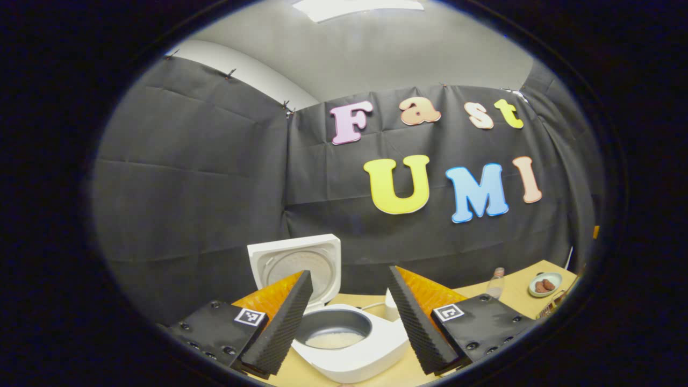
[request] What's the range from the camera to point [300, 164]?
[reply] 1.109 metres
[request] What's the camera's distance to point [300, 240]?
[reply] 0.409 metres
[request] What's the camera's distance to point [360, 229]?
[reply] 0.897 metres
